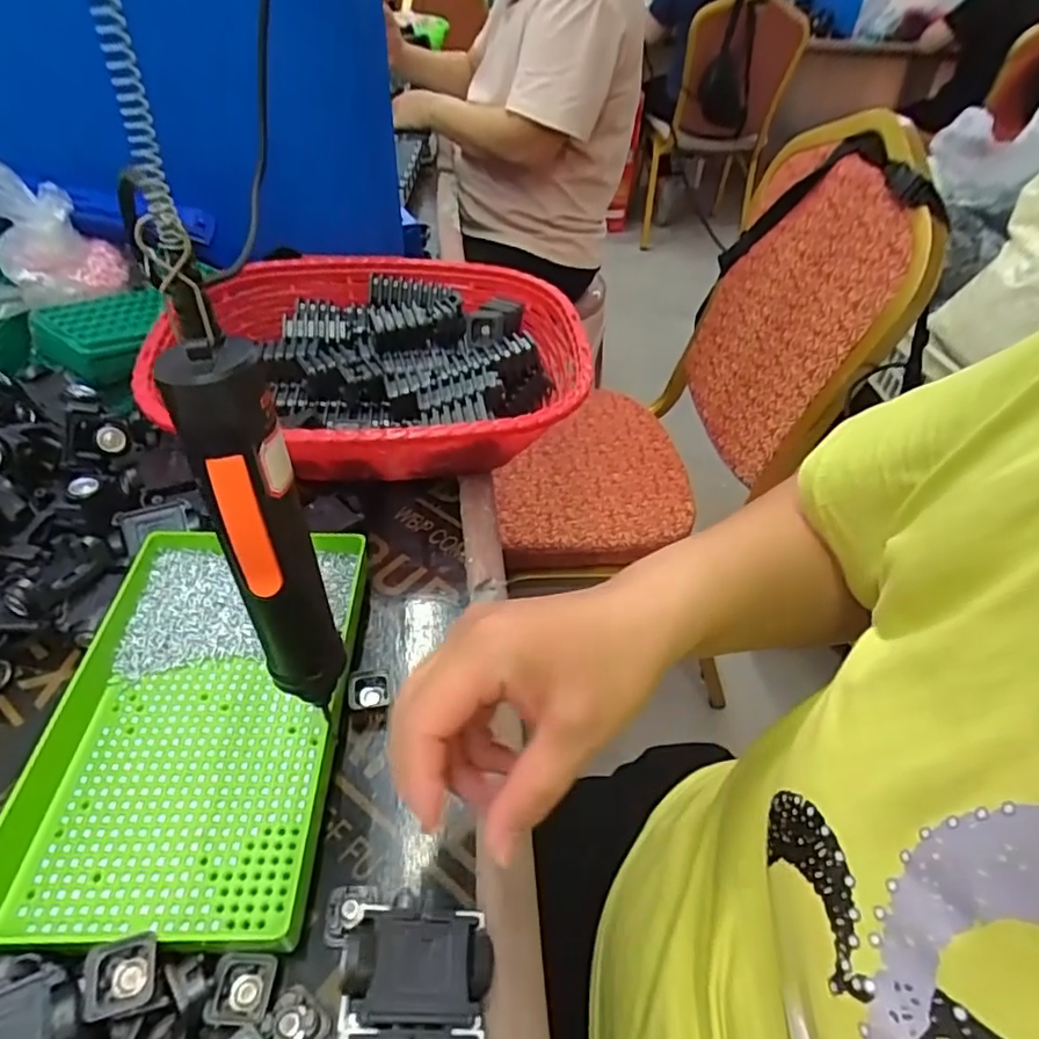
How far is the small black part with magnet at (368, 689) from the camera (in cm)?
41.0
